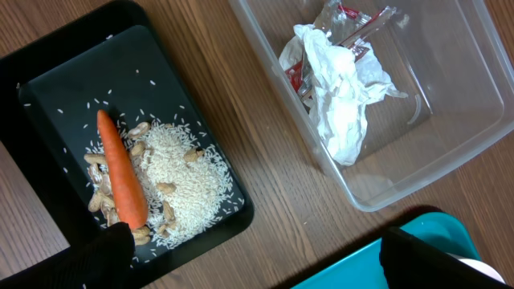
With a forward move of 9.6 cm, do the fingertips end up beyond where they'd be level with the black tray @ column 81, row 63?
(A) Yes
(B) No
B
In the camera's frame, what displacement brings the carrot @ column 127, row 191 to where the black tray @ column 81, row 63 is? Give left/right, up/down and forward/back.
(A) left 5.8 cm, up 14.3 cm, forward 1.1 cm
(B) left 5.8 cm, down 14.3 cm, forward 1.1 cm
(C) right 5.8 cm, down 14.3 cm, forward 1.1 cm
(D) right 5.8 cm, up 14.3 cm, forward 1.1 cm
A
